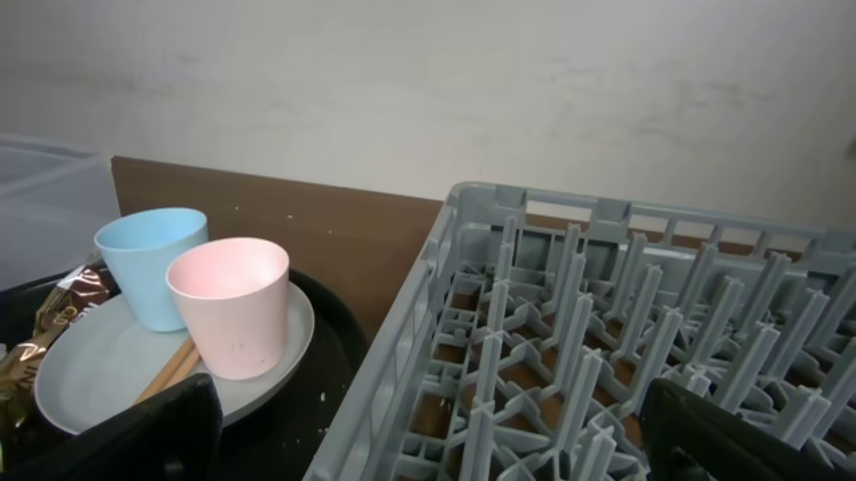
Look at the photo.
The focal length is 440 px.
Toward which side edge of the image should the gold-brown wrapper at pixel (84, 289) be moved to line up with the gripper?
Answer: right
Quick question: the plate at pixel (109, 356) or the wooden chopstick at pixel (185, 352), which is farther from the gripper's fingertips?
Answer: plate
If we drive the gripper forward 10 centimeters, do the fingertips stop short of the point where they'd be even with the gold-brown wrapper at pixel (84, 289)? (yes/no)
Answer: yes
